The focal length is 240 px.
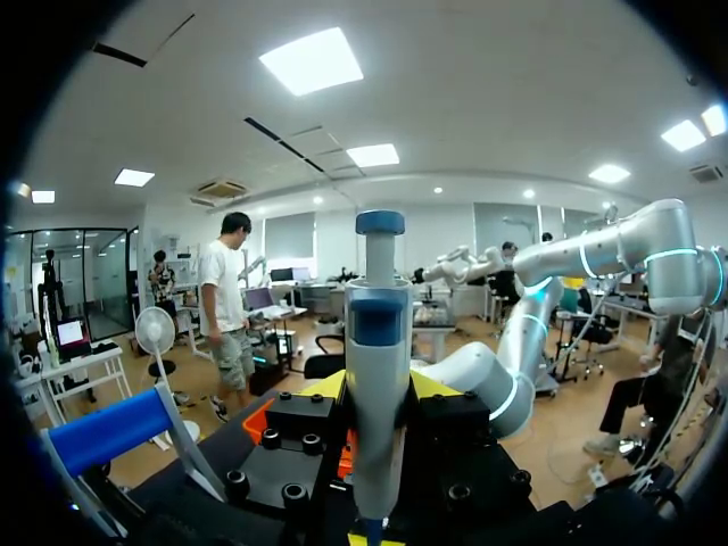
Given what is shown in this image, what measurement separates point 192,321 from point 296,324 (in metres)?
2.079

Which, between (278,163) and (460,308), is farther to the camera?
(460,308)

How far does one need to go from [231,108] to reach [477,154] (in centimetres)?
291.8

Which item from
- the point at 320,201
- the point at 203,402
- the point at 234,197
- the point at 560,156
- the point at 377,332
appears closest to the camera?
the point at 377,332

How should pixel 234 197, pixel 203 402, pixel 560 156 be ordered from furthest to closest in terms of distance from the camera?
pixel 234 197, pixel 560 156, pixel 203 402

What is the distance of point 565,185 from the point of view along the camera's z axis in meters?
2.953

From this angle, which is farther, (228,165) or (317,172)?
(317,172)

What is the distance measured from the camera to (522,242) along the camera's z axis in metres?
4.627

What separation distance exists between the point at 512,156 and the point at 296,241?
4.832 meters

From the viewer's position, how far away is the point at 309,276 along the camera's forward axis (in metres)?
5.501

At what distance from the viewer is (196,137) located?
1624 mm

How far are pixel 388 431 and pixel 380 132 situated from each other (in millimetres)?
2788

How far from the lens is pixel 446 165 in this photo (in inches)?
125.10

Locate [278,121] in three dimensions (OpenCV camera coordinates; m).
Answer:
(-0.948, -1.587, 1.807)

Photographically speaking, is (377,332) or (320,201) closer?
(377,332)

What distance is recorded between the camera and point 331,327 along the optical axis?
378.2cm

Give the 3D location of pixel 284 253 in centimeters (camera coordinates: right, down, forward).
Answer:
(-222.5, -77.6, 559.6)

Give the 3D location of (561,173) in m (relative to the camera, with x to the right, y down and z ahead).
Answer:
(2.940, -1.769, 2.688)

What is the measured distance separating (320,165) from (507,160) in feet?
8.815

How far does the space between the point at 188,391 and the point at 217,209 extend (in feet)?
12.798

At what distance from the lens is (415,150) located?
2748 mm

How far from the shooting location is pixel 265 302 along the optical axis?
7.504 feet

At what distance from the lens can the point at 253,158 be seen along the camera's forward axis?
2.517 m
